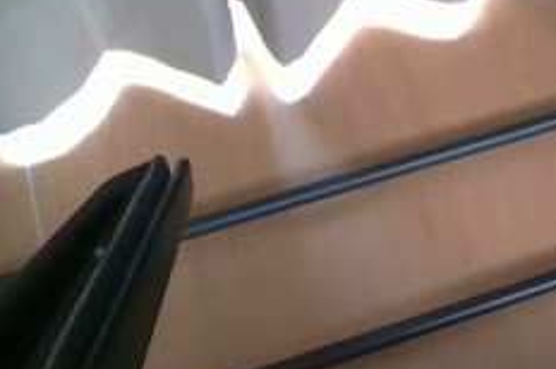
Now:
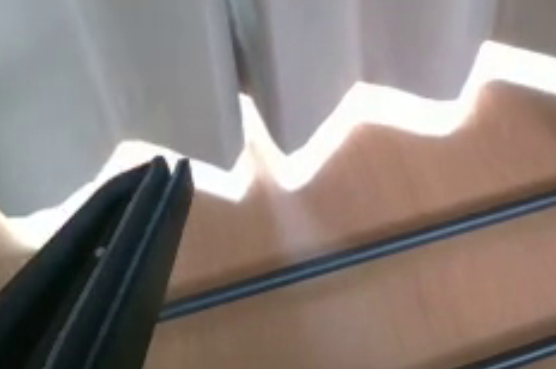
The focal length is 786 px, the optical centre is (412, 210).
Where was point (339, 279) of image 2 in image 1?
[341, 202]
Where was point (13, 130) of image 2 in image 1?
out of view
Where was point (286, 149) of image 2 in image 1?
[283, 60]
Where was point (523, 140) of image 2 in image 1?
[538, 48]
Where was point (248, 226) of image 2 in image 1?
[243, 143]
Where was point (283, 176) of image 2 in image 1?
[281, 87]
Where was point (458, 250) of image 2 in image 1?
[468, 171]
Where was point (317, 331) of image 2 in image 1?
[319, 259]
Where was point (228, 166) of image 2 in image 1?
[220, 79]
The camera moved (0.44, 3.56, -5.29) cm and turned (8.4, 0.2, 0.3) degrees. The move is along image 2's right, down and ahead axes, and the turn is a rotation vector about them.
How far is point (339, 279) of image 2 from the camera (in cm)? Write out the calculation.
Same point in image 1: (341, 202)
Lens distortion: small
With the camera's turn undone = (341, 202) rotated by (-8.4, -0.2, -0.3) degrees = (338, 318)
Shift in y = 318 - 279 = 39 px
Pixels from centre = 318 - 210 = 108 px
Depth = (focal length * move down - pixels from centre * move ahead) / shift = (786 * 3.56 - 108 * (-5.29)) / 39 = (2798.16 - (-571.32)) / 39 = 3369.48 / 39 = 86.4 cm
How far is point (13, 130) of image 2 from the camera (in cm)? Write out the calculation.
Same point in image 1: out of view, so can't triangulate
Depth ~ 75.7 cm
